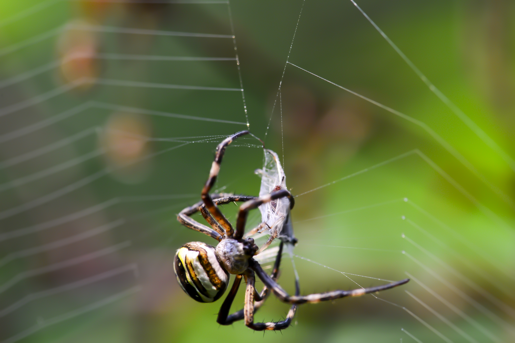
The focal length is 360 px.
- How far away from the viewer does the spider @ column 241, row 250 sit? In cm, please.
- About 6.1 centimetres
